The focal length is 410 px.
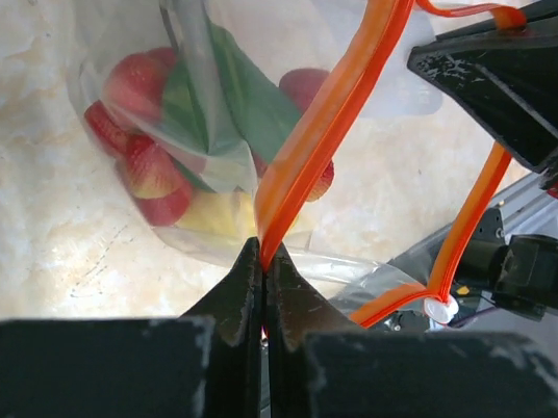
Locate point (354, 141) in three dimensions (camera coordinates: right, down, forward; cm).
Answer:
(8.1, -7.2, 43.9)

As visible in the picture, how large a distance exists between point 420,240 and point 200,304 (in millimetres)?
467

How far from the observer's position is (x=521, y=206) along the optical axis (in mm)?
621

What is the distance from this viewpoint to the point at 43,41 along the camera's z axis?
0.28 m

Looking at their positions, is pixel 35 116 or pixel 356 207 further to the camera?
pixel 356 207

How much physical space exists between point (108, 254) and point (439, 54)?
10.76 inches

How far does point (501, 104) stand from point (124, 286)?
0.29 metres

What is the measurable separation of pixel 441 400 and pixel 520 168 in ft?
2.24

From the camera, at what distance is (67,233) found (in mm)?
304

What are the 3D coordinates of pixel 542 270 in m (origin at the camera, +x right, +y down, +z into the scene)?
(0.270, 0.063, 0.424)

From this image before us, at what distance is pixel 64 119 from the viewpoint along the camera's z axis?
0.29 m

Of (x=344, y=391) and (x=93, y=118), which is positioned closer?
(x=344, y=391)

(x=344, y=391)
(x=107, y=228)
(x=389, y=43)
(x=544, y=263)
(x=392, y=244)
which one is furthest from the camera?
(x=392, y=244)

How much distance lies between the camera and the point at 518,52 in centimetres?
15.6

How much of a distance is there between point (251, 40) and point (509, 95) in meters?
0.25

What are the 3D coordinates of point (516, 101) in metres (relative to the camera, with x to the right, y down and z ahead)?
(0.099, -0.045, 0.170)

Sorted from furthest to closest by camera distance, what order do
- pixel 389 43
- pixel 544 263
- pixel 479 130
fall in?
pixel 479 130 → pixel 544 263 → pixel 389 43

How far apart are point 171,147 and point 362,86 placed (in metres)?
0.18

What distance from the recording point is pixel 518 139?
0.18m

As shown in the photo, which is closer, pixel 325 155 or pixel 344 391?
pixel 344 391

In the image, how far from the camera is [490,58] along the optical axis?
0.17 m

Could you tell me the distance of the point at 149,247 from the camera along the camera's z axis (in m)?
0.34

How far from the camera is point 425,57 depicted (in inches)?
7.40
